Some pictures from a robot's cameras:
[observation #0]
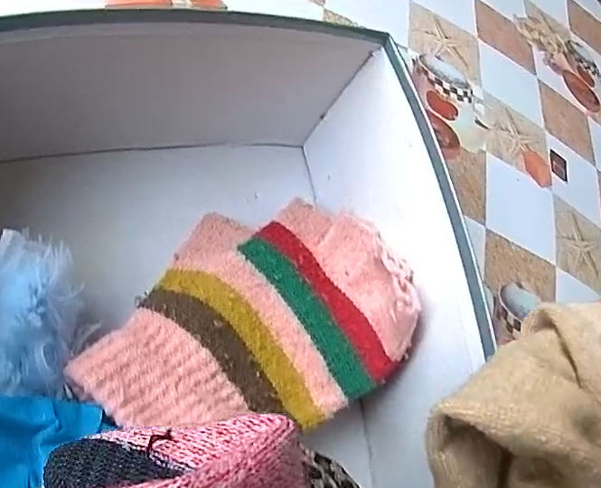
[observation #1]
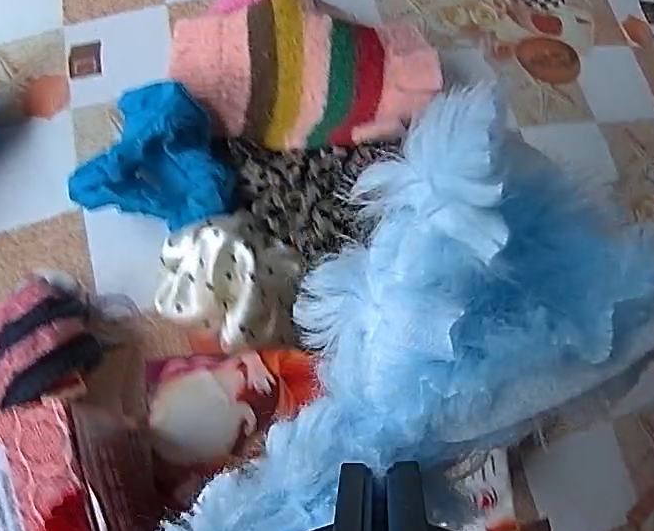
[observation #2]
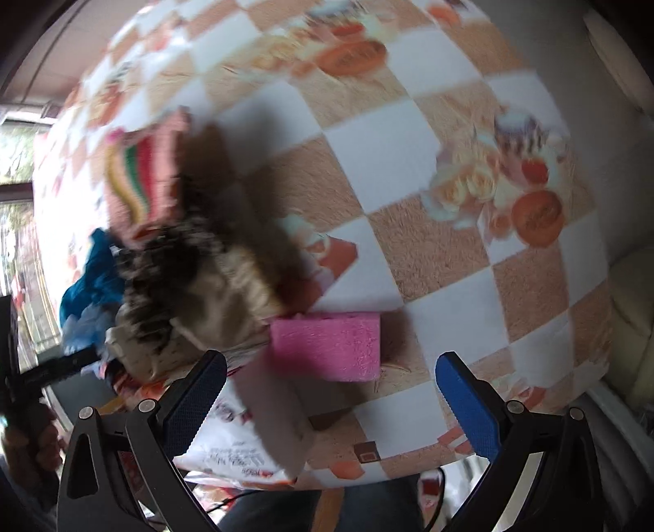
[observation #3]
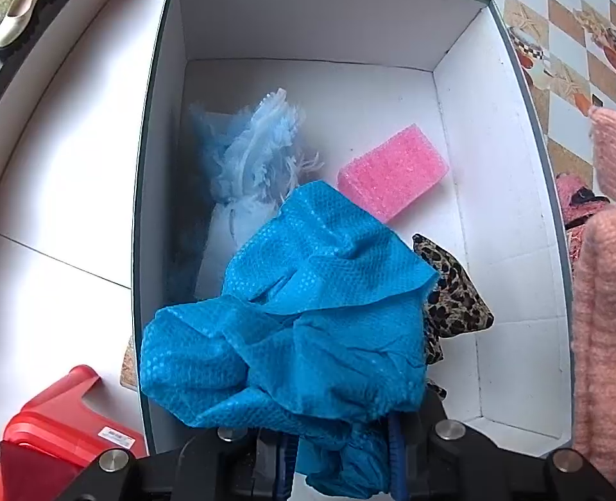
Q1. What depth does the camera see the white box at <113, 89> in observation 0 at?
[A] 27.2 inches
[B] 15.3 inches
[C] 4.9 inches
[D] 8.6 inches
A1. D

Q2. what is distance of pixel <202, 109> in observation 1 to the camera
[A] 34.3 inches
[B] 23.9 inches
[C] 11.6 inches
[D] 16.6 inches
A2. C

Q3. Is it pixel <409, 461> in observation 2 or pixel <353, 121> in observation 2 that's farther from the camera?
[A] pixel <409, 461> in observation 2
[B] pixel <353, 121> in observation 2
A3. A

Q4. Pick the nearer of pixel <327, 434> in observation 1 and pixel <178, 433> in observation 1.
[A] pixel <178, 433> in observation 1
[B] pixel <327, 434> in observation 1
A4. B

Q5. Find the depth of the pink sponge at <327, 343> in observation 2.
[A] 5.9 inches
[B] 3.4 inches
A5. A

